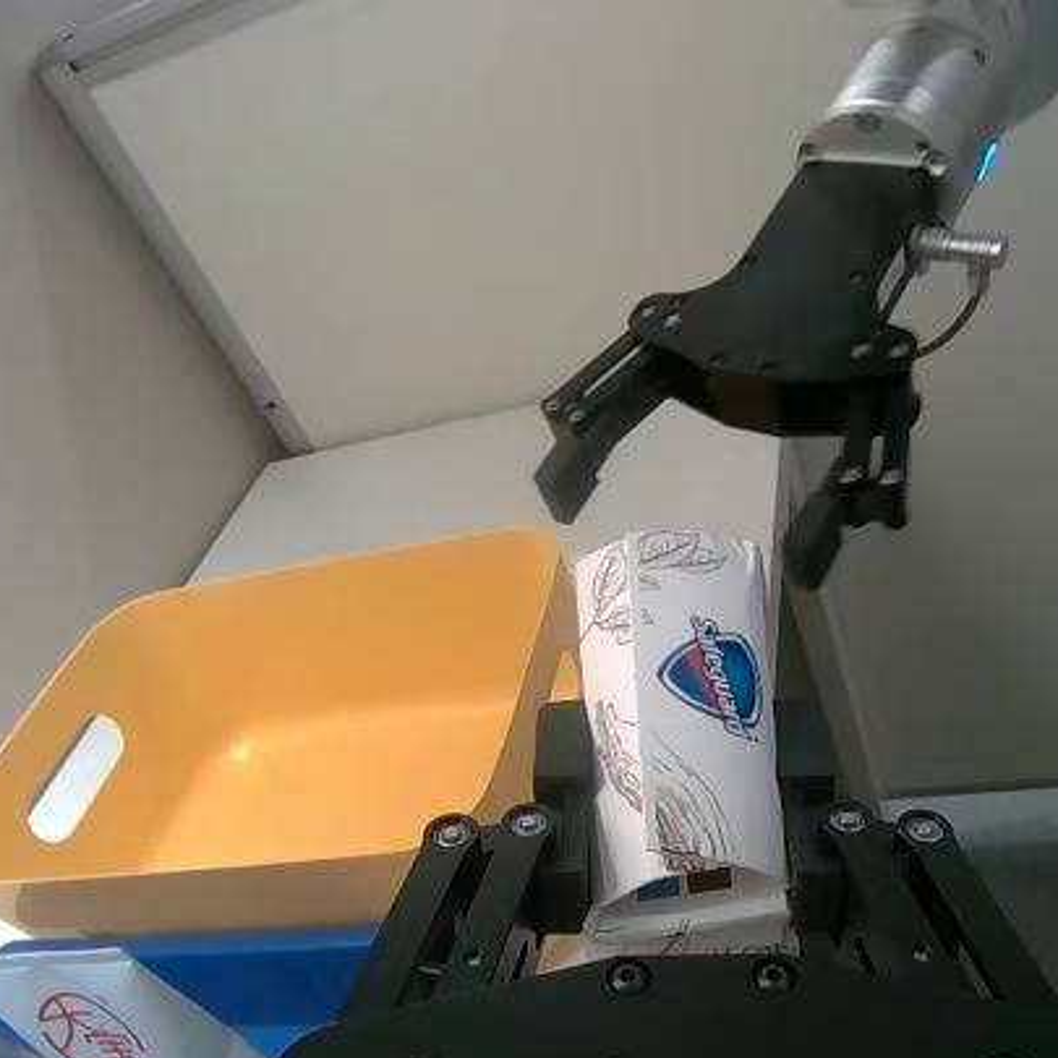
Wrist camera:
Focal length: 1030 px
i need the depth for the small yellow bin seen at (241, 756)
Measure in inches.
Roughly 25.7 in.
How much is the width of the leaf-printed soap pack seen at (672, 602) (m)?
Roughly 0.027 m.
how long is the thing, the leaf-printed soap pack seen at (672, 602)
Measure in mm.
Roughly 64 mm.
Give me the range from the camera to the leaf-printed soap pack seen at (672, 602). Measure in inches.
Roughly 6.6 in.
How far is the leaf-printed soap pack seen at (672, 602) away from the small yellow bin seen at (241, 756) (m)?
Roughly 0.557 m.
